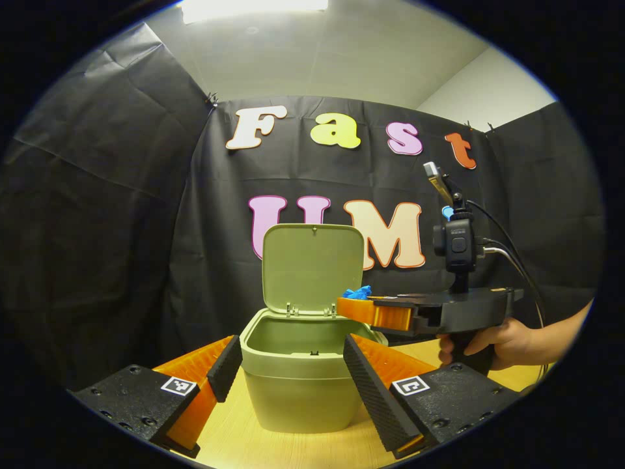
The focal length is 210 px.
Kindly provide the distance between point x=173, y=236 and point x=178, y=159. Answer in m. Tell me briefly.
Answer: I'd say 0.366 metres.
Kindly provide the distance between point x=263, y=213 and point x=219, y=281. Answer in m. Tell me briefly.
Answer: I'd say 0.353 metres.
Kindly provide the distance between point x=241, y=125 and point x=293, y=221. Answer in m. Tell me briefly.
Answer: I'd say 0.616 metres.
